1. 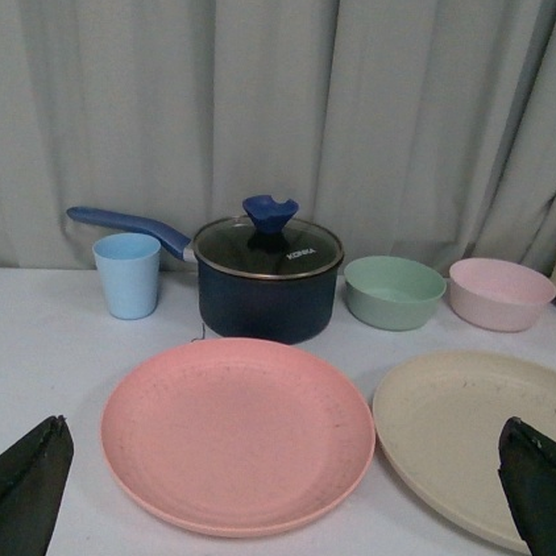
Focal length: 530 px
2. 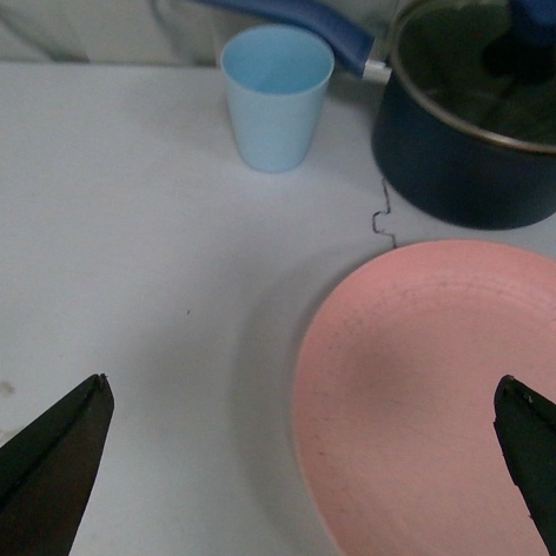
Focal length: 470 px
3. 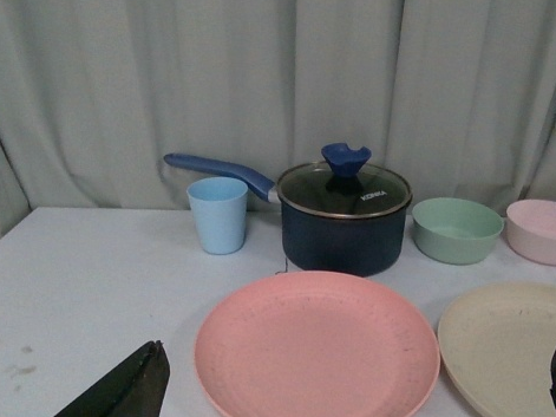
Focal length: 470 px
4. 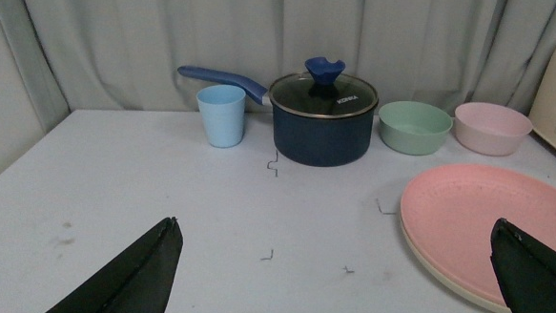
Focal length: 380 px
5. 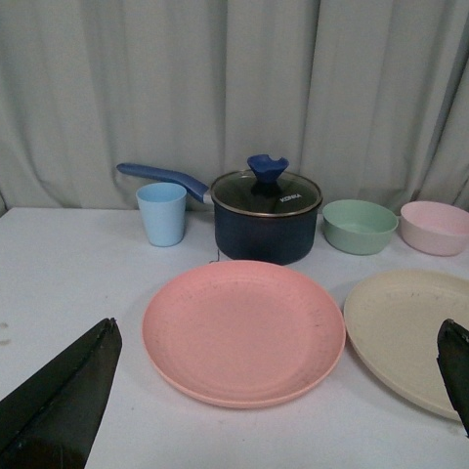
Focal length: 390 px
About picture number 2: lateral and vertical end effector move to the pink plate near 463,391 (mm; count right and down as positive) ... 121, 132
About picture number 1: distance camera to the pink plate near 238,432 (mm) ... 460
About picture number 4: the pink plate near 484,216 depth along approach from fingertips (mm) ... 285
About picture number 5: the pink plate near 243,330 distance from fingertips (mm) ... 369
